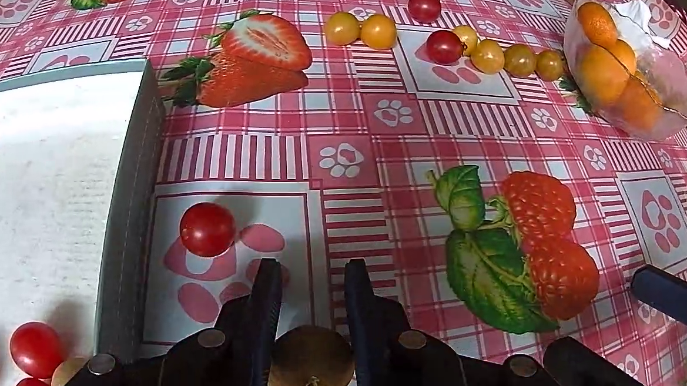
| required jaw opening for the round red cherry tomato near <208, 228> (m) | 0.021 |
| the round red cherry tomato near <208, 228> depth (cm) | 12.3 |
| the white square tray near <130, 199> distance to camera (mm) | 116 |
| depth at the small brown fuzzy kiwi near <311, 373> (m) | 0.093 |
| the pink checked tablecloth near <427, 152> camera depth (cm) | 16.2 |
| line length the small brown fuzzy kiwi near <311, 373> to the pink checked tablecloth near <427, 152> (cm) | 11.1 |
